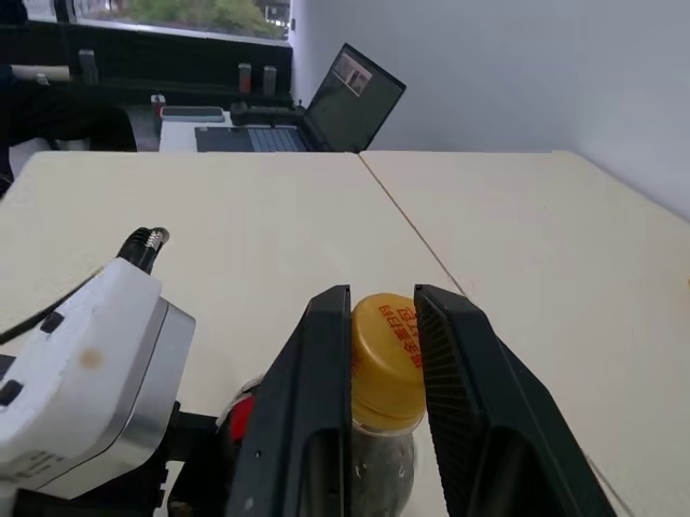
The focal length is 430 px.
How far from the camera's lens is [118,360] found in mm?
97

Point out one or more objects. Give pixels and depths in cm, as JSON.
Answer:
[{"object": "yellow cap", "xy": [385, 355], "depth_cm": 8.8}]

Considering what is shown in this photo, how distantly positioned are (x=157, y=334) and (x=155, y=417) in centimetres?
2.1

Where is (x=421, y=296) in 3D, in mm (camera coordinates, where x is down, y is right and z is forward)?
(8, 17, 93)

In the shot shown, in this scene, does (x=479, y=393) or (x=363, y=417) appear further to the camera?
(x=363, y=417)

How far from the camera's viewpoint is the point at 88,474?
0.098m

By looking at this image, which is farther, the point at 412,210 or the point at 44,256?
the point at 412,210

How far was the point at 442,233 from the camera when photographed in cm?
45.7

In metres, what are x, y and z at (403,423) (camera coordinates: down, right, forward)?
(0.036, 0.013, 0.094)

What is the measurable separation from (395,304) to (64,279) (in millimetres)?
312

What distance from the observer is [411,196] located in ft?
1.696

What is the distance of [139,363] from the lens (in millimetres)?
102

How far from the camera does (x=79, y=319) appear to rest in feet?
0.318

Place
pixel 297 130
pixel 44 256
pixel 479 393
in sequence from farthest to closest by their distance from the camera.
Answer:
pixel 297 130, pixel 44 256, pixel 479 393

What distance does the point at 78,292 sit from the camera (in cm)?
10.7

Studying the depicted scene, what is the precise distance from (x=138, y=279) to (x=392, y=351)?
0.069 meters

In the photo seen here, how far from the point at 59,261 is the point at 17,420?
11.80 inches

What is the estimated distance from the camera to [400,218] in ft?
1.537
